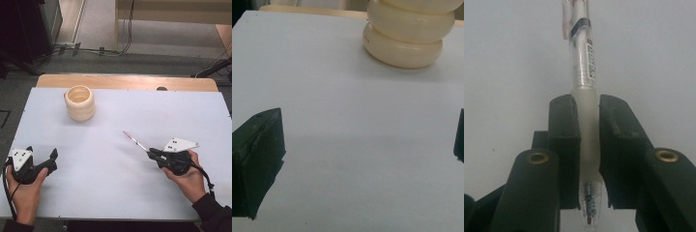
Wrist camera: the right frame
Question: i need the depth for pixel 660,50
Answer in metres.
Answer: 0.208

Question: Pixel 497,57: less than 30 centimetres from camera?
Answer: yes

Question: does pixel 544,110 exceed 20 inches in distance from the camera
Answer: no

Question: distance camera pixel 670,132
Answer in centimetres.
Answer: 16.5

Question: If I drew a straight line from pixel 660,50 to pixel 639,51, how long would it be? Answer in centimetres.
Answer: 1.6

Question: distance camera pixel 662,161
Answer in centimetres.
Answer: 7.3

